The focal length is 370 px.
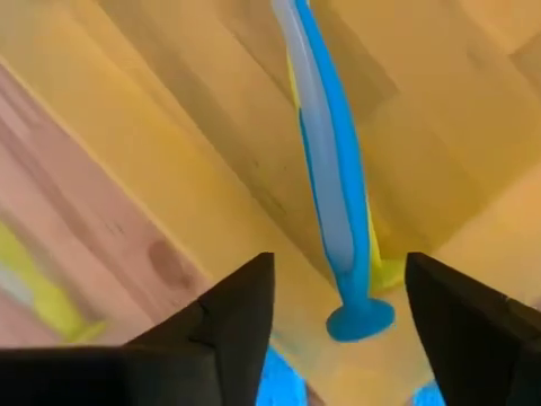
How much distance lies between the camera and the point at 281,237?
18.7 centimetres

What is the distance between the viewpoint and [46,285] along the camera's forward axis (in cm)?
21.5

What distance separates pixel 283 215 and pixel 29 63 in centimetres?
12.0

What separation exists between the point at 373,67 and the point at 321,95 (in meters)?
0.058

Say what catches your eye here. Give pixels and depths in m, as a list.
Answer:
- blue brush (331,193): 0.128 m

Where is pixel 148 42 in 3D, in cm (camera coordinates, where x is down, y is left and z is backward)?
(-8.2, 6.1, -19.3)

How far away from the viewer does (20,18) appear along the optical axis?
16.8 centimetres

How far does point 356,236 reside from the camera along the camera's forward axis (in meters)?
0.130

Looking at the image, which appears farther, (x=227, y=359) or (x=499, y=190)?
(x=499, y=190)

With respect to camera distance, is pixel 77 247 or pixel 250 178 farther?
pixel 77 247

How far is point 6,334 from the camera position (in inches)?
9.78

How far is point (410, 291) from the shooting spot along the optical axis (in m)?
0.097

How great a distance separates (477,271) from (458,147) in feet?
0.198

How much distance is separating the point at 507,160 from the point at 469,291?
10.9cm

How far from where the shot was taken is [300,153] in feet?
0.587

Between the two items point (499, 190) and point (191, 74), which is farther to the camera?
point (191, 74)

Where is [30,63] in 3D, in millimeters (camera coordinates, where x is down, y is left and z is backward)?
(-53, 90, -149)

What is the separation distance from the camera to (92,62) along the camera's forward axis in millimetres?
187
